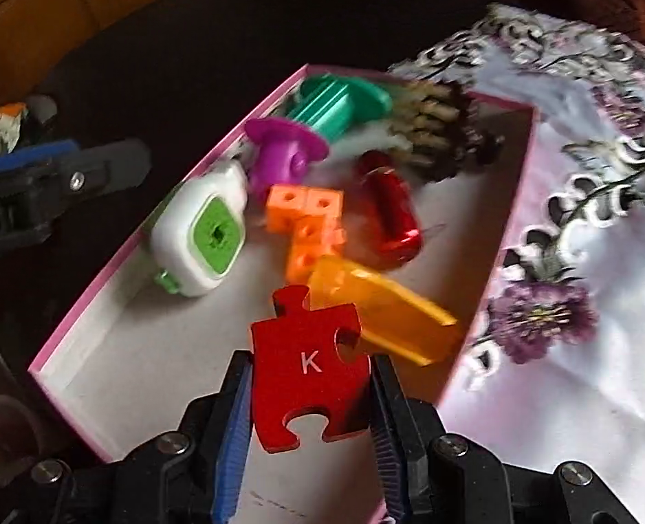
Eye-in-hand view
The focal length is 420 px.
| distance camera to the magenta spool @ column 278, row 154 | 9.6 in |
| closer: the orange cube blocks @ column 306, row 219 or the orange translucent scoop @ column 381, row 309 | the orange translucent scoop |
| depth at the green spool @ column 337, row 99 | 10.7 in |
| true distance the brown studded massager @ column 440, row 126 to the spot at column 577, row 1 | 21.2 in |
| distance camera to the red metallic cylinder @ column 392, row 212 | 8.5 in |
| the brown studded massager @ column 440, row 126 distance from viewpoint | 8.6 in |
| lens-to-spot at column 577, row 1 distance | 18.9 in |
